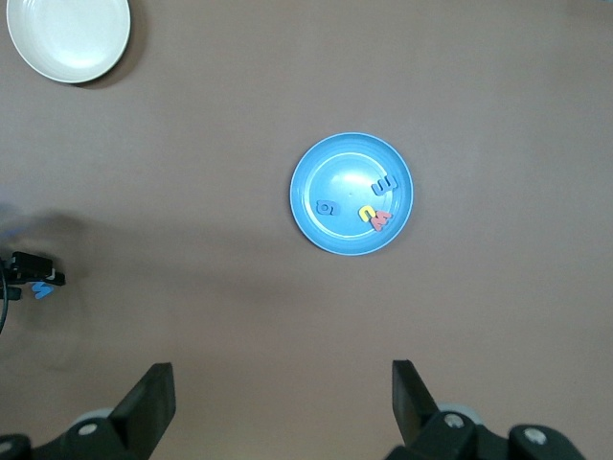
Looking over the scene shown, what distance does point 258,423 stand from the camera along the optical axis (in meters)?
0.663

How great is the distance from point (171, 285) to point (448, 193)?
1.633 ft

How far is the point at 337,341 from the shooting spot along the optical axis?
0.644 metres

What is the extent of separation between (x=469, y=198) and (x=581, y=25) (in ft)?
1.047

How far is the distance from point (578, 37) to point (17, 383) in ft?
3.701

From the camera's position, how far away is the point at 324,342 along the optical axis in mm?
645

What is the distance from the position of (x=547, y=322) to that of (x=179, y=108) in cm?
72.1

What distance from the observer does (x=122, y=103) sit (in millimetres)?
618

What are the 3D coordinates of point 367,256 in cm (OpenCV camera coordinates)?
(9.9, 4.2, 62.8)

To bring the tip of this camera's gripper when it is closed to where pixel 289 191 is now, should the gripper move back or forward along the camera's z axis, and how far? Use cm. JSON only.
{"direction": "forward", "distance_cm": 43.5}

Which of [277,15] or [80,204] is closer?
[277,15]

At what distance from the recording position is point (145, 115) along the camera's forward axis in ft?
2.031

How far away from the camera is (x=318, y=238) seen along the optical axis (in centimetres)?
61.2

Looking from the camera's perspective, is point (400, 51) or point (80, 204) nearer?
point (400, 51)

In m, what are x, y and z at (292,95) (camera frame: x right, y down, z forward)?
(-0.026, -0.224, 0.608)

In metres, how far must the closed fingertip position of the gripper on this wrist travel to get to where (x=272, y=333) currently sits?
0.500

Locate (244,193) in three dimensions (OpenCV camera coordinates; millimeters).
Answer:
(-108, -65, 625)

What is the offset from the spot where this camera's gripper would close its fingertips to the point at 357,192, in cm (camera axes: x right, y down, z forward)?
(9.2, -12.5, 45.0)

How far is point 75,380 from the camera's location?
0.668 metres

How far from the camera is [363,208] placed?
614mm

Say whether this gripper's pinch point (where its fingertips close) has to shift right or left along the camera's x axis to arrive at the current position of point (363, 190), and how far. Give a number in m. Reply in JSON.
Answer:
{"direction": "right", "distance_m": 0.101}

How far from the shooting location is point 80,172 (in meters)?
0.632

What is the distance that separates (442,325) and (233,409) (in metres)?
0.400

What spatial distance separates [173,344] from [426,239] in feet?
1.566
